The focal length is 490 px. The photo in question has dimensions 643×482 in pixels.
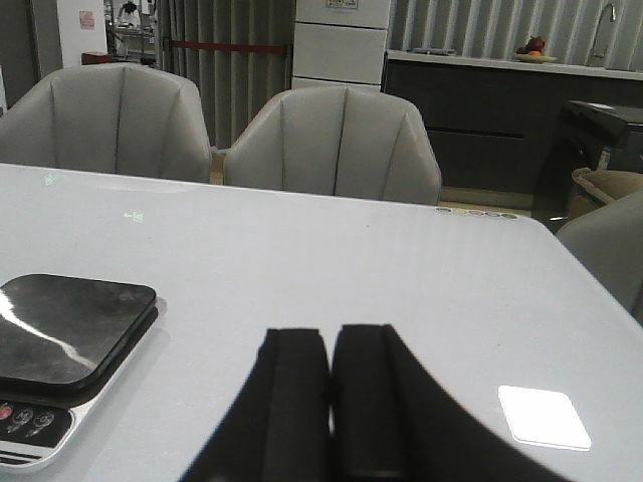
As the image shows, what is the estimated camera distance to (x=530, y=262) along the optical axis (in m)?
0.68

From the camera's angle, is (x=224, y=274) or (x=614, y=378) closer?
(x=614, y=378)

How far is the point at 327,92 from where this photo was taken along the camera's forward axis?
1.17 m

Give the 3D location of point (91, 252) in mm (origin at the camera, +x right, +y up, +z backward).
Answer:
(-276, -28, -605)

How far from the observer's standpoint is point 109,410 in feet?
1.19

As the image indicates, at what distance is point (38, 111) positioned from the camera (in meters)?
1.11

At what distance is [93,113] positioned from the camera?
1.16 meters

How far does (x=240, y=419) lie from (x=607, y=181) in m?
1.66

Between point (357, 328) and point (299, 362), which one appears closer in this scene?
point (299, 362)

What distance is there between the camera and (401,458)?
0.08m

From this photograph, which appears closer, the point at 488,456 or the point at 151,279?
the point at 488,456

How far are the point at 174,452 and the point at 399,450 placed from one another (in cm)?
29.6

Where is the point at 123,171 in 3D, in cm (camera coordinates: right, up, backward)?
(-46.8, 13.9, -118.9)

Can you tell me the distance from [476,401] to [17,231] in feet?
1.94

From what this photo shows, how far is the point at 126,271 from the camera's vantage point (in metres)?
0.57

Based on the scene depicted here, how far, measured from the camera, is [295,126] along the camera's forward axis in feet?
3.77

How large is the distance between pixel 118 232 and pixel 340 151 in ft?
2.03

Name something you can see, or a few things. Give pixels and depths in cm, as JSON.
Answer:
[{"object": "scale", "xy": [71, 320], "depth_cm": 40.1}]
